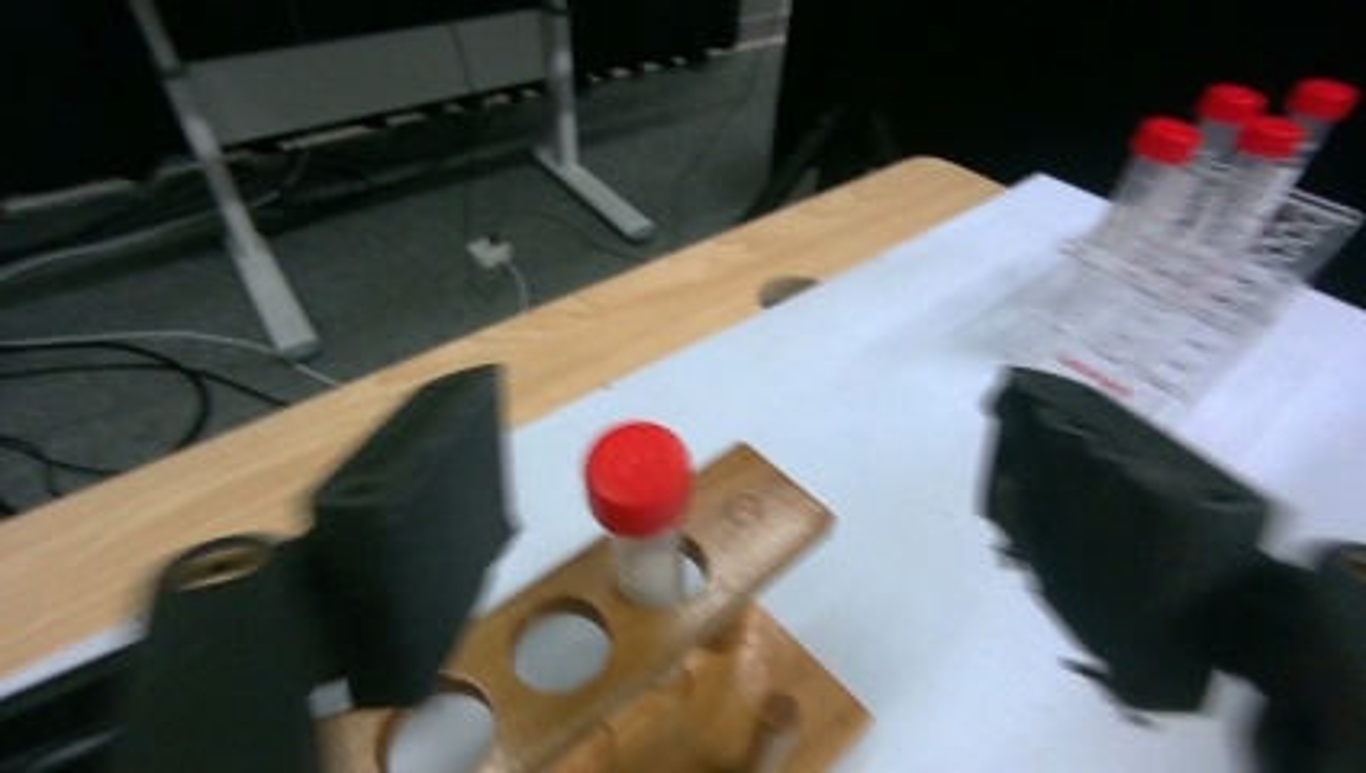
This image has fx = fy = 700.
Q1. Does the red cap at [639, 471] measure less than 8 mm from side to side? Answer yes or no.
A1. No.

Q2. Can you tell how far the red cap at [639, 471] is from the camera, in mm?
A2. 133 mm.

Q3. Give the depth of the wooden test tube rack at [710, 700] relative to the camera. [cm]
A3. 21.7 cm.

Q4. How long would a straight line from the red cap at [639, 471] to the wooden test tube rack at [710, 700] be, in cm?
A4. 11.8 cm.

